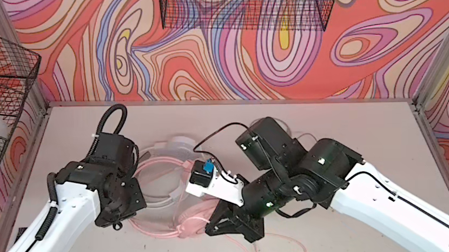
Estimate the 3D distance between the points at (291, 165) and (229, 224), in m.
0.18
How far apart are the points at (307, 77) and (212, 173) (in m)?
0.73
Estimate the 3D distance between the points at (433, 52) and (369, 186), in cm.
87.5
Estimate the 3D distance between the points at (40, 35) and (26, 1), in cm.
10.1
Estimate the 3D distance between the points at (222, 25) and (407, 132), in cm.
63.4
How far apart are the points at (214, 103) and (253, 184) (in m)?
0.71
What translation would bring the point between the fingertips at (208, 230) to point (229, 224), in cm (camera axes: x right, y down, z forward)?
3.6, -1.4, -1.1
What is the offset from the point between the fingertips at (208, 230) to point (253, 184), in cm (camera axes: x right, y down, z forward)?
7.3, -8.8, -7.5
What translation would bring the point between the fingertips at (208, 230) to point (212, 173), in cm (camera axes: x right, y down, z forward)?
0.9, -10.6, -8.8
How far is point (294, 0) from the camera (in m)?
1.05
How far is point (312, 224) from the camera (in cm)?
97.4
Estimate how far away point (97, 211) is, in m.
0.59
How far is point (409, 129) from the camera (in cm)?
119.0
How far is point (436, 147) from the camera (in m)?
1.20
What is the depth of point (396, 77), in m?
1.24
